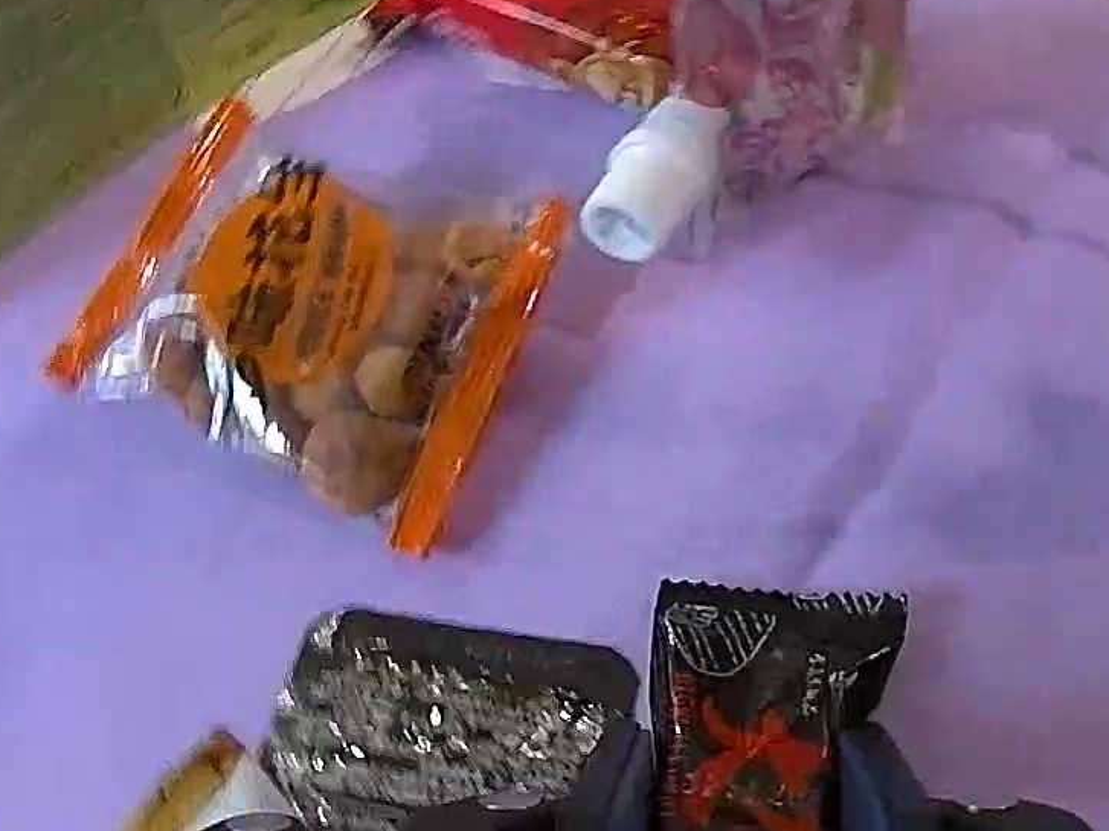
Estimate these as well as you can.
Q1. Moving the orange-edged nut packet seen at (324,336) away from the photo's centre by pulling: which side is the puller on, left or right?
A1. left

Q2. If this photo were printed on thin paper and held up to a light, would the silver foil packet seen at (432,734) look to the left or right of the white cap seen at (656,177) when seen from the front?
A2. left

Q3. If you tore the picture into two strips with a vertical tear separating the orange-edged nut packet seen at (324,336) from the white cap seen at (656,177), which strip would the orange-edged nut packet seen at (324,336) be on, the right or left strip?
A3. left

